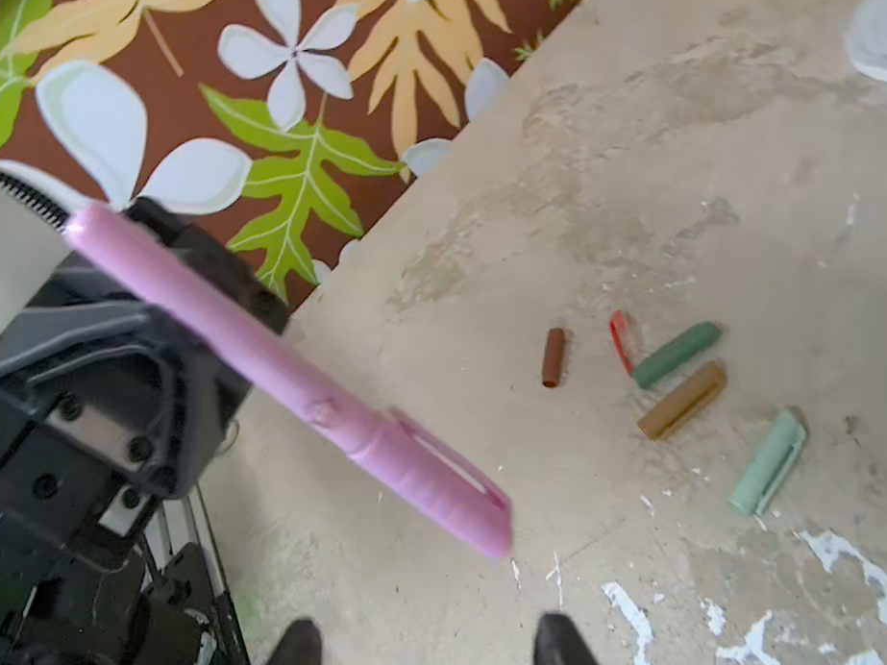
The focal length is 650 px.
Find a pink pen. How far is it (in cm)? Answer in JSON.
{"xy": [387, 442], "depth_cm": 16.2}
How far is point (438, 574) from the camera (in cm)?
42.4
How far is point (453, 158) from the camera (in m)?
0.72
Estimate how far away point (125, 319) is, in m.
0.15
